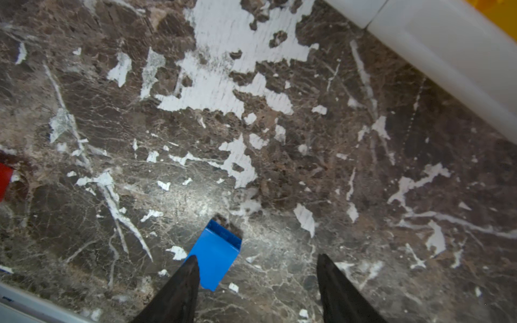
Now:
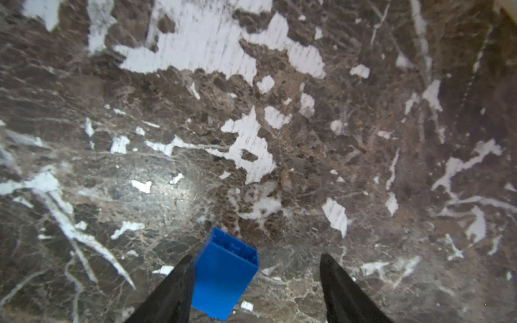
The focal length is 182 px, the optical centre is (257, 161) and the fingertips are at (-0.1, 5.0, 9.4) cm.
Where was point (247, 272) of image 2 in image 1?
[232, 254]
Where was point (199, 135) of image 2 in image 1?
[203, 152]
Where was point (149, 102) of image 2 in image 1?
[173, 129]
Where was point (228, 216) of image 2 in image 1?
[222, 212]
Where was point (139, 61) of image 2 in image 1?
[169, 104]
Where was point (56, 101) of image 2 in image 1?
[118, 128]
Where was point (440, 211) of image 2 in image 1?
[397, 222]
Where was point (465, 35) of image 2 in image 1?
[403, 83]
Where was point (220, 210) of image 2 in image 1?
[215, 206]
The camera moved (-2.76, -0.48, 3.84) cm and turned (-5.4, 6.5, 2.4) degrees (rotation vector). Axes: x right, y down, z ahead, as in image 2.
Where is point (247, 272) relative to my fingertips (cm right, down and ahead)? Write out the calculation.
Match in image 1: (232, 254)
Lens distortion: small
With the camera's turn undone = (232, 254) rotated by (5.4, -6.5, -2.4) degrees = (216, 236)
Parallax in y = 236 - 272 = -36 px
Pixels from centre = 236 - 161 = 75 px
Depth = (focal length × move down - pixels from centre × move ahead) / parallax = (182 × (-0.48) - 75 × 3.84) / (-36) = (-87.36 - 288) / (-36) = -375.36 / (-36) = 10.4 cm
Right of the camera ≈ -0.5 cm
Down from the camera ≈ 5.9 cm
Offset = (right, down, depth) - fingertips = (-0.5, 5.9, 10.4) - (-0.1, 5.0, 9.4) = (-0.4, 0.9, 1.0) cm
Is that point where the fingertips would close? maybe
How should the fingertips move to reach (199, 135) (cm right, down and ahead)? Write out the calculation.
Match in image 1: (203, 152)
Lens distortion: small
With the camera's turn undone = (203, 152) rotated by (5.4, -6.5, -2.4) degrees = (178, 137)
Parallax in x = 178 - 199 = -21 px
Pixels from centre = 178 - 257 = -79 px
Depth = (focal length × move right - pixels from centre × move ahead) / parallax = (182 × (-2.76) - (-79) × 3.84) / (-21) = (-502.32 - (-303.36)) / (-21) = -198.96 / (-21) = 9.5 cm
Right of the camera = (x - centre x) × depth / focal length = (199 - 257) × 9.5 / 182 = -3.0 cm
Down from the camera = (y - centre y) × depth / focal length = (135 - 161) × 9.5 / 182 = -1.4 cm
Offset = (right, down, depth) - fingertips = (-3.0, -1.4, 9.5) - (-0.1, 5.0, 9.4) = (-2.9, -6.4, 0.1) cm
Is that point where the fingertips would close? no
